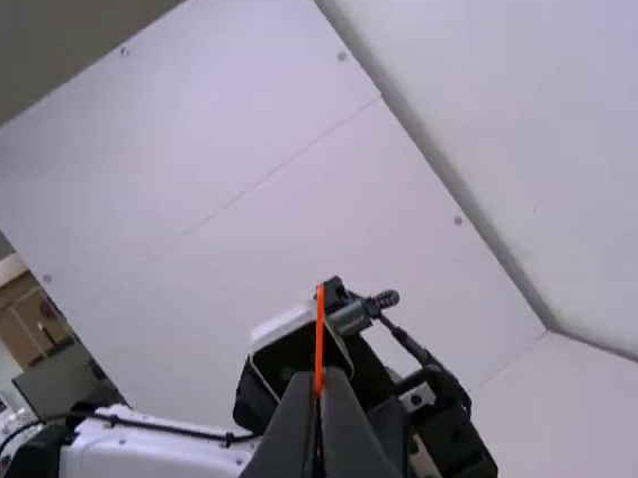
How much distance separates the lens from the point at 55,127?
0.858m

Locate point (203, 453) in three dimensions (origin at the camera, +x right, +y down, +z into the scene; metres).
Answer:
(-0.086, 0.160, 0.328)

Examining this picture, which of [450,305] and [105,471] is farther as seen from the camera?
[450,305]

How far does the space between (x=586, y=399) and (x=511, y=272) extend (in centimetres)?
29.9

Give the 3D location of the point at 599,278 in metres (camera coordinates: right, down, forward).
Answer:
(0.437, 0.061, 0.683)

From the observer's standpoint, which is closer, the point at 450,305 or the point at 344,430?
the point at 344,430

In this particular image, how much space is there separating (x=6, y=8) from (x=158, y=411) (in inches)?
76.56

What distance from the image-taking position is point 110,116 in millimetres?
865

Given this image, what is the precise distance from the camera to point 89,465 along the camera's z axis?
12.74 inches

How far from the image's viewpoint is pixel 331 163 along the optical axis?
89.3cm

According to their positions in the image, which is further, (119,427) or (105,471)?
(119,427)

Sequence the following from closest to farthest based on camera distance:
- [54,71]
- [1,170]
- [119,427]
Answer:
[119,427] → [1,170] → [54,71]

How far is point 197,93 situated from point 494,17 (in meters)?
0.568

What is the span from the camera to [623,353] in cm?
75.0

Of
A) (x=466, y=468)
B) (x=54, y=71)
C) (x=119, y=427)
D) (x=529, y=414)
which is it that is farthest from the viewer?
(x=54, y=71)

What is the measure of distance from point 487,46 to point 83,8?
2.093 m

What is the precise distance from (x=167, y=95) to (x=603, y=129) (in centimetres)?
74.8

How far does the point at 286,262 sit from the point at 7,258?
8.580 ft

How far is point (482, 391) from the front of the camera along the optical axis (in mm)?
885

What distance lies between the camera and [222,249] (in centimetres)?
87.7

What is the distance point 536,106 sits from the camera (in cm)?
57.9

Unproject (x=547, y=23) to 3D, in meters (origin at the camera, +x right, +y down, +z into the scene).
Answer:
(0.254, -0.240, 0.482)

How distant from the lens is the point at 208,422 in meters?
0.871
